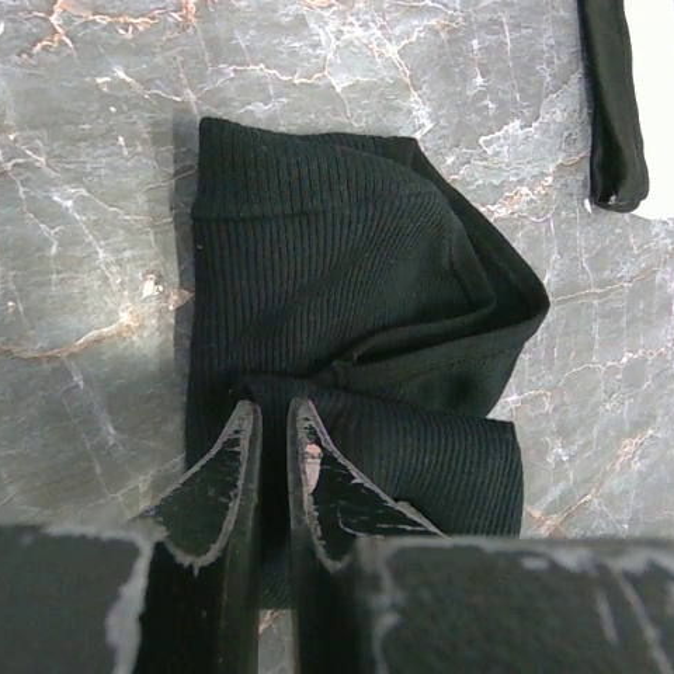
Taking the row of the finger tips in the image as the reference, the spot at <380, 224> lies above it.
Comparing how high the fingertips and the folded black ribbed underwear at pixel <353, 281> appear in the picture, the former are lower.
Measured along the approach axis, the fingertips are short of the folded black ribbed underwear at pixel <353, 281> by 37 millimetres.
